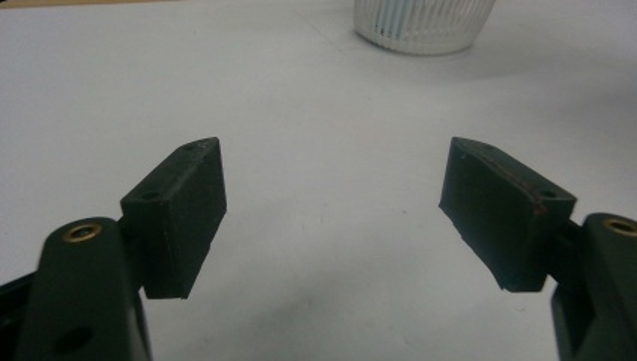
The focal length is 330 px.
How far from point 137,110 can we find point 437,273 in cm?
19.1

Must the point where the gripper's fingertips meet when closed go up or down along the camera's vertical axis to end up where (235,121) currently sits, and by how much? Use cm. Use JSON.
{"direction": "up", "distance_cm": 3.2}

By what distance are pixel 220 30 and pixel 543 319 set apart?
305mm

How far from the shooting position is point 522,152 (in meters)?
0.21

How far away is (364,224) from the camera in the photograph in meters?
0.15

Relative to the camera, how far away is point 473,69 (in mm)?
282

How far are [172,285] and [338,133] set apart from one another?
14.4 centimetres

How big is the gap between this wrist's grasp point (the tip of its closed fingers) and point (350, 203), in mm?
59

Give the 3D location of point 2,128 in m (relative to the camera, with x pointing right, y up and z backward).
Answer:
(-0.171, 0.028, -0.175)

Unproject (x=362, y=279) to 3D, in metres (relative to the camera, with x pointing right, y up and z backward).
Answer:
(0.018, -0.041, -0.136)

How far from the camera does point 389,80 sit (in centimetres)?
25.4

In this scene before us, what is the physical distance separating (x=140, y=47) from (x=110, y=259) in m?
0.25

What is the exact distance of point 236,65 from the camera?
0.817 feet

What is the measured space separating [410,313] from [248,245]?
2.85 inches

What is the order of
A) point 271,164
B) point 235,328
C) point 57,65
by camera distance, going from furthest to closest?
point 57,65, point 271,164, point 235,328

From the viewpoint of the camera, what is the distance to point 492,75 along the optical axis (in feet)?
0.91

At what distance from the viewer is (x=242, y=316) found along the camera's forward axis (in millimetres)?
121

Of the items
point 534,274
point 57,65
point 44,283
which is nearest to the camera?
point 44,283

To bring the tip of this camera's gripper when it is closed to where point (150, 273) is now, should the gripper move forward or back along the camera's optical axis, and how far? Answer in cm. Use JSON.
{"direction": "back", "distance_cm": 3.2}

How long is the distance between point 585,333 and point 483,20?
298mm

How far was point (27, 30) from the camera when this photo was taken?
0.25m

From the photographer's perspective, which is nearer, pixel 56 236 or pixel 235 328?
pixel 56 236

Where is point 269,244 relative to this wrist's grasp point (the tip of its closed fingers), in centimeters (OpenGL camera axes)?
(-2.6, -3.3, -3.6)

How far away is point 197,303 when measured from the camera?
0.12 metres

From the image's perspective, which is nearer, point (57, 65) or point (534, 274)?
point (534, 274)

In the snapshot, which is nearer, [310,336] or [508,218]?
[508,218]

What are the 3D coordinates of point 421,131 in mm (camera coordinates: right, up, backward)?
(67, 32, -212)
